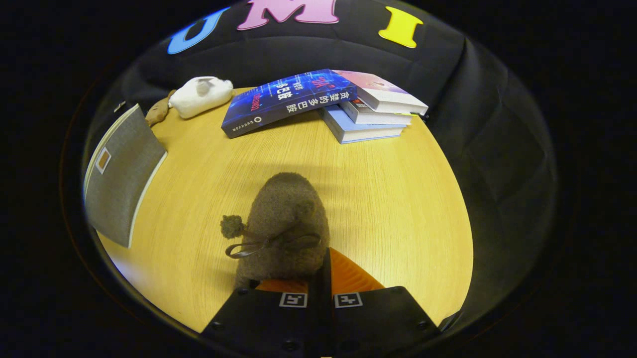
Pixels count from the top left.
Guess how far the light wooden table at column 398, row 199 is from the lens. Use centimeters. 23.7 centimeters.
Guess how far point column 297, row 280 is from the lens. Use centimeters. 9.6 centimeters.
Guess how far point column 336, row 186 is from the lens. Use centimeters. 24.0 centimeters.
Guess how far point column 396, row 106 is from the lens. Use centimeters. 26.3 centimeters.
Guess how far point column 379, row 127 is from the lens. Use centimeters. 29.1 centimeters.
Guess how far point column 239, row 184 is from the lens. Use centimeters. 22.7 centimeters.
